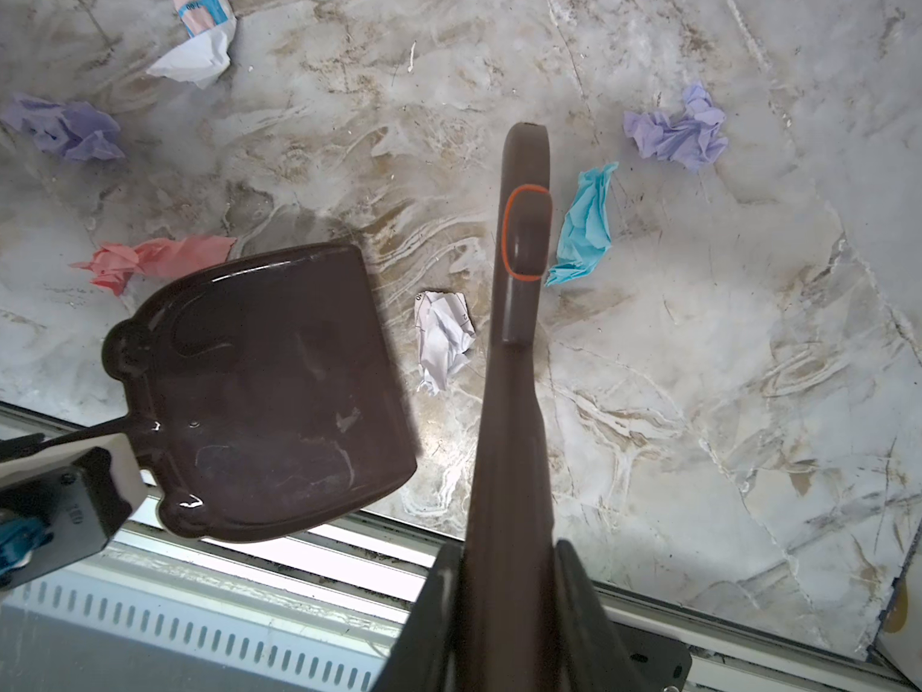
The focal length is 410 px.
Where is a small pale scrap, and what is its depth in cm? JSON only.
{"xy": [444, 325], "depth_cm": 30.3}
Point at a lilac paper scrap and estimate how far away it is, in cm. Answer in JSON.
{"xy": [689, 142], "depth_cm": 28.2}
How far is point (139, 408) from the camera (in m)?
0.23
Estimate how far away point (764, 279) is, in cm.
31.0
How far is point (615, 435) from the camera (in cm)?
31.6
